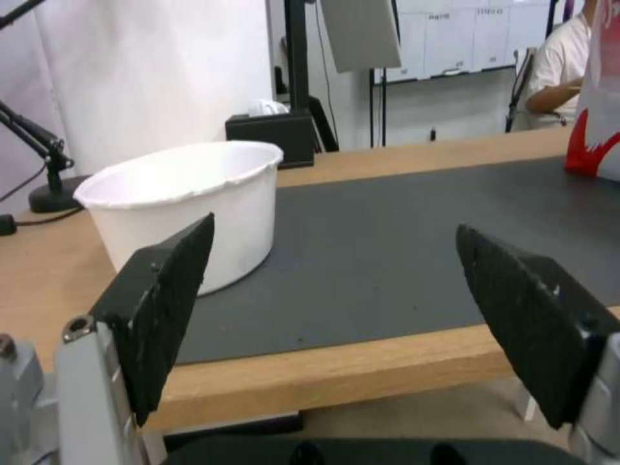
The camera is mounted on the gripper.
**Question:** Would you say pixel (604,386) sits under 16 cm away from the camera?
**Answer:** yes

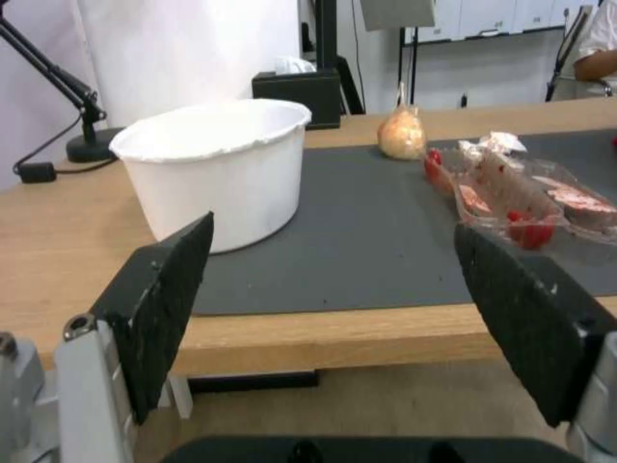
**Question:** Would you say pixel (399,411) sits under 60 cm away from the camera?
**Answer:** no

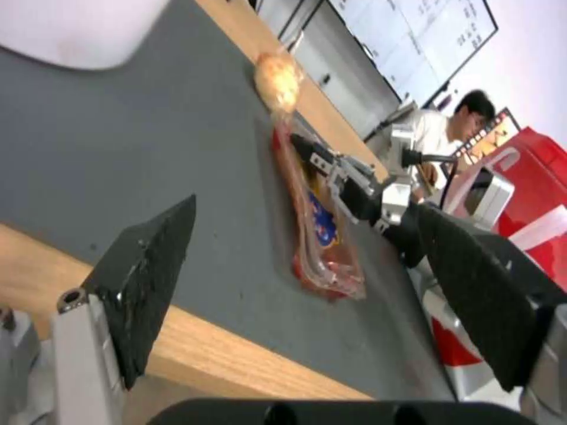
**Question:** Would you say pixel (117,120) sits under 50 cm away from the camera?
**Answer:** yes

